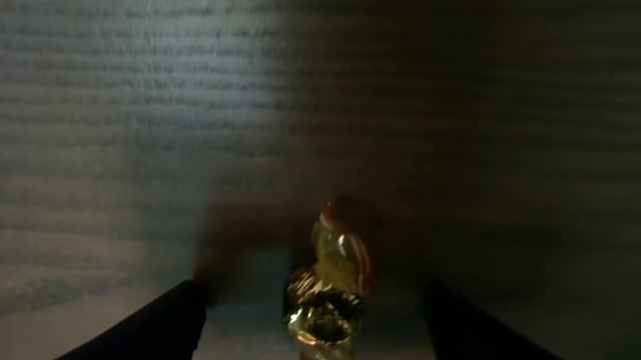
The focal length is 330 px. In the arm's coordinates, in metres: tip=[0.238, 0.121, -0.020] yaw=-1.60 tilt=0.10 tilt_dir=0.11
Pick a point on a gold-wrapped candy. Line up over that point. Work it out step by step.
Gold-wrapped candy: at (333, 280)
Where the gripper would land: (319, 283)
Error right in the picture ≈ 0.004 m
Error up in the picture ≈ 0.012 m
Picture right, in the arm's axes = (cos(yaw), sin(yaw)) = (cos(-1.60), sin(-1.60)) = (-0.029, -1.000)
Picture up, in the arm's axes = (-sin(yaw), cos(yaw)) = (1.000, -0.029)
Move = error right · picture right + error up · picture up = 0.004 · (-0.029, -1.000) + 0.012 · (1.000, -0.029) = (0.012, -0.004) m
New position = tip + move = (0.238, 0.121) + (0.012, -0.004) = (0.250, 0.117) m
Length of the move = √(0.012² + (-0.004)²) = 0.013 m
Lined up already (within 0.02 m)? 0.013 < 0.02, so yes
